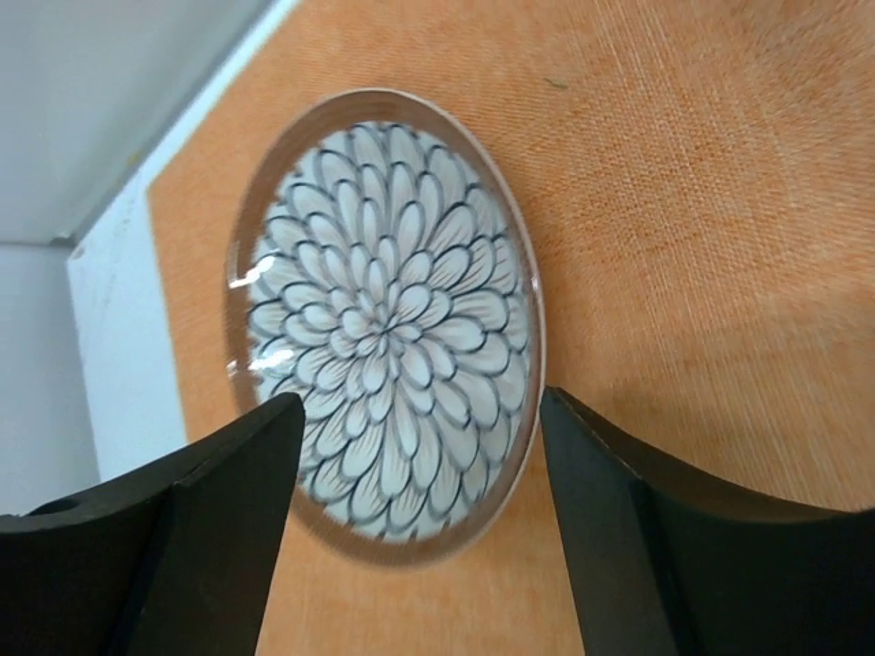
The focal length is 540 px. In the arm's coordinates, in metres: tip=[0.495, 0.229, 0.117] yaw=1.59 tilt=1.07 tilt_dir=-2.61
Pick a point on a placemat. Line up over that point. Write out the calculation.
Placemat: pixel (670, 233)
Spot straight below the gripper: (524, 386)
Gap right in the image ≈ 0.042 m
Gap up in the image ≈ 0.050 m
Image right, in the arm's axes = (cos(yaw), sin(yaw)) = (cos(1.59), sin(1.59)) = (-0.019, 1.000)
Image up, in the arm's axes = (-sin(yaw), cos(yaw)) = (-1.000, -0.019)
Move = gap right × image right + gap up × image up = 0.042 × (-0.019, 1.000) + 0.050 × (-1.000, -0.019) = (-0.051, 0.041) m
Target = tip + move = (0.495, 0.229) + (-0.051, 0.041) = (0.444, 0.270) m
Distance to move = √((-0.051)² + 0.041²) = 0.065 m
Lined up to begin with (within 0.02 m)? 0.065 ≥ 0.02, so no
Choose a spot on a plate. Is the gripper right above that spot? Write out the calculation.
Plate: pixel (386, 321)
Spot straight below the gripper: (524, 386)
Gap right in the image ≈ -0.089 m
Gap up in the image ≈ 0.025 m
Image right, in the arm's axes = (cos(yaw), sin(yaw)) = (cos(1.59), sin(1.59)) = (-0.019, 1.000)
Image up, in the arm's axes = (-sin(yaw), cos(yaw)) = (-1.000, -0.019)
Move = gap right × image right + gap up × image up = -0.089 × (-0.019, 1.000) + 0.025 × (-1.000, -0.019) = (-0.023, -0.089) m
Target = tip + move = (0.495, 0.229) + (-0.023, -0.089) = (0.472, 0.140) m
Distance to move = √((-0.023)² + (-0.089)²) = 0.092 m
Lined up (within 0.02 m)? 0.092 ≥ 0.02, so no
